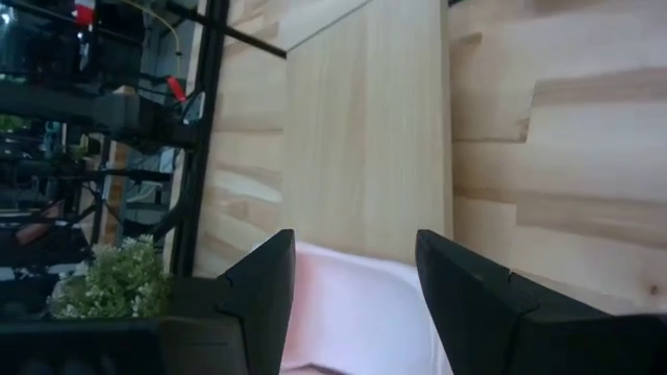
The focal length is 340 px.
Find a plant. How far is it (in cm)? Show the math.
Pixel: (117, 288)
Opposite edges: (61, 278), (168, 276)
Size in the image = √((168 − 61)² + (278 − 276)²) = 107 px
True size ≈ 14.8 cm
Depth = focal length × true size / size in the image = 340 × 14.8 / 107 = 47.0 cm
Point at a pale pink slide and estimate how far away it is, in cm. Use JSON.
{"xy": [362, 332], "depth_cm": 23.0}
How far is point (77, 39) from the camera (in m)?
3.534
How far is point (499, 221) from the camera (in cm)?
24.1
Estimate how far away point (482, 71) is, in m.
0.262
